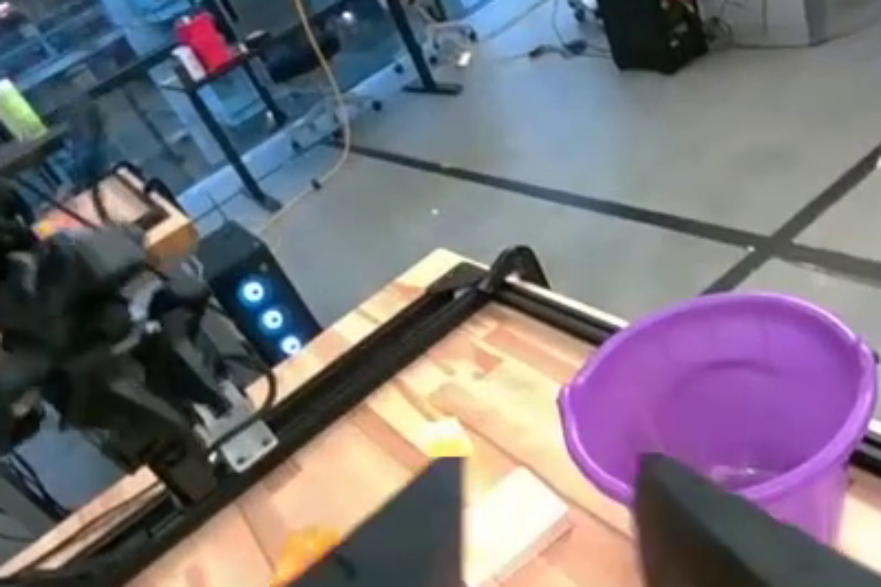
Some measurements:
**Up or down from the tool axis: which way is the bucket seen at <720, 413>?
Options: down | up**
down

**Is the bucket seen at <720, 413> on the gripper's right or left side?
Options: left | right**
right

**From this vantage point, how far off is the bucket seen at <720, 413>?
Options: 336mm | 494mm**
494mm

